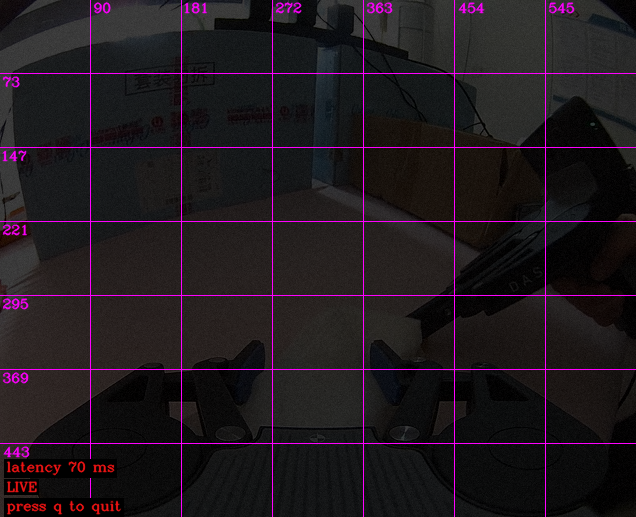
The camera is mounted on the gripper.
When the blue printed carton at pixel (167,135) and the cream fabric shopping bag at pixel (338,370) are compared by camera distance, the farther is the blue printed carton.
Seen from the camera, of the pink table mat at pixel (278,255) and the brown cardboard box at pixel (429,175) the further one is the brown cardboard box.
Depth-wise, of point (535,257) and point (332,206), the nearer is point (535,257).
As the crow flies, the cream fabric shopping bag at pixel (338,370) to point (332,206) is 34 centimetres.
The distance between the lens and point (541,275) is 12 centimetres.
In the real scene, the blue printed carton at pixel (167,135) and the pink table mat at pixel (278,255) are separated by 24 centimetres, point to point.
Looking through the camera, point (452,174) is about 34 centimetres away.
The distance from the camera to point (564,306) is 25 centimetres.
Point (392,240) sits 36 centimetres from the camera.
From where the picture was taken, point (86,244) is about 32 centimetres away.
